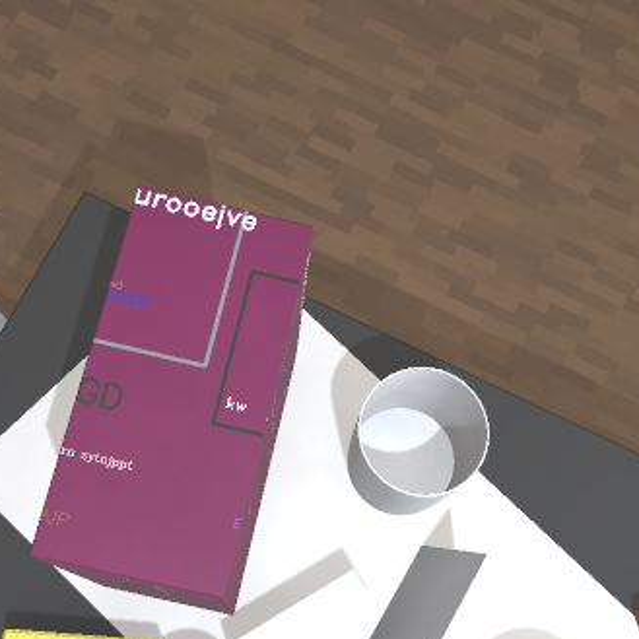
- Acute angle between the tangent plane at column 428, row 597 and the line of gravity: 16°
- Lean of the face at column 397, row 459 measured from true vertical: 90°
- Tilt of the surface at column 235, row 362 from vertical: 90°
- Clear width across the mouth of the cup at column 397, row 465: 7.5 centimetres
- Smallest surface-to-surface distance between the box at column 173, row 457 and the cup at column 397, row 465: 4.7 centimetres
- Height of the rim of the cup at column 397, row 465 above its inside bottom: 9.7 centimetres
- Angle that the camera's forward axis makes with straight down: 18°
